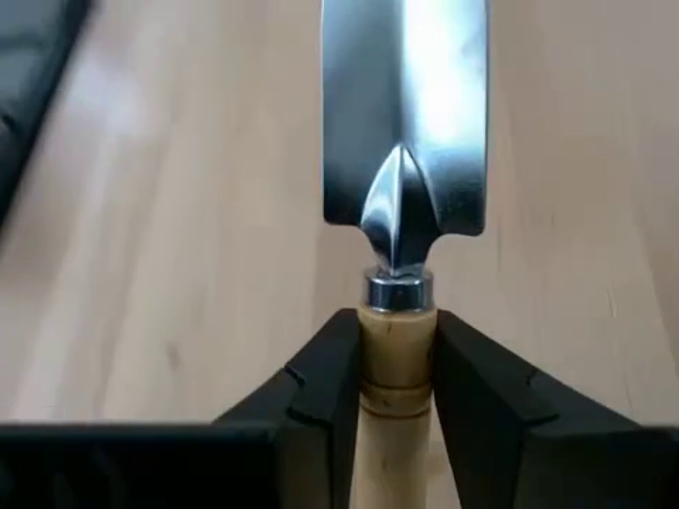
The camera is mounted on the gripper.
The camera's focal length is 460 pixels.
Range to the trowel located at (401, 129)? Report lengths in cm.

about 8.6 cm

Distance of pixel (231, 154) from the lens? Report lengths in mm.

about 248 mm

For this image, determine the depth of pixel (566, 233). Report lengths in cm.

about 19.1 cm

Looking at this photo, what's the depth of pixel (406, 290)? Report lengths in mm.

about 89 mm

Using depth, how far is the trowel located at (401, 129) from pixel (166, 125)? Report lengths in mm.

about 221 mm

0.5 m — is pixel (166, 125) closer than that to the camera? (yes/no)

yes

